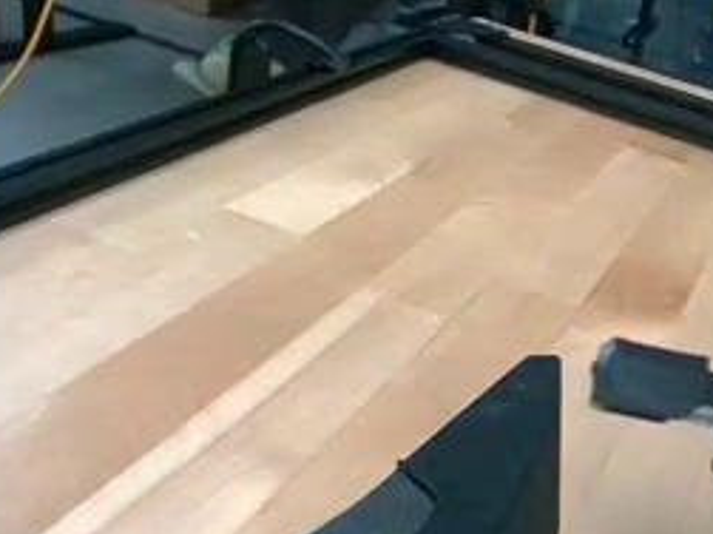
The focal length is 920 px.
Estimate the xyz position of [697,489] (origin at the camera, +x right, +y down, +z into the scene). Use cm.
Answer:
(13.3, 8.8, 34.4)

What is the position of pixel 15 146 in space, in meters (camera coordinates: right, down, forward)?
(-0.738, -0.272, 2.248)

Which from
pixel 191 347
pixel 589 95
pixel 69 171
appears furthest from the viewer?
pixel 589 95

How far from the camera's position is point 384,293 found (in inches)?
17.52

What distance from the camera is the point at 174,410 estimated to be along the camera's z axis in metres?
0.355

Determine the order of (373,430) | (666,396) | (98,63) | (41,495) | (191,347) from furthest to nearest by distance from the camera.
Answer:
(98,63)
(191,347)
(373,430)
(41,495)
(666,396)

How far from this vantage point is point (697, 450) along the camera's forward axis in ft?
1.198

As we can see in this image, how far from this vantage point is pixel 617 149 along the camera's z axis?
2.185ft

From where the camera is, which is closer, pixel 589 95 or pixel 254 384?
pixel 254 384

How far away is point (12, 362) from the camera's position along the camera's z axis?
1.218 feet

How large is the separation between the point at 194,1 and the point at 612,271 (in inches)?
111.32

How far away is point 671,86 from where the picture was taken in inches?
30.90

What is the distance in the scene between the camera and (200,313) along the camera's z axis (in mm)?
412

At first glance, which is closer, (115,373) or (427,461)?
(427,461)

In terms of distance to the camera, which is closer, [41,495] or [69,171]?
[41,495]

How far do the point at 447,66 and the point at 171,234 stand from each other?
1.262 feet

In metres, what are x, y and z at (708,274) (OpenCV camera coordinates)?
(0.204, 0.005, 0.507)

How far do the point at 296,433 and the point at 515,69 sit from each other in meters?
0.499

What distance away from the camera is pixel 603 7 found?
3300 mm

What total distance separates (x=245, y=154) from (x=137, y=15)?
8.764 ft

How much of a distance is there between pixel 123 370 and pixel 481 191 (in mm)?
265

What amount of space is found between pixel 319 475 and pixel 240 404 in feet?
0.153

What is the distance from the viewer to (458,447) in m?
0.081
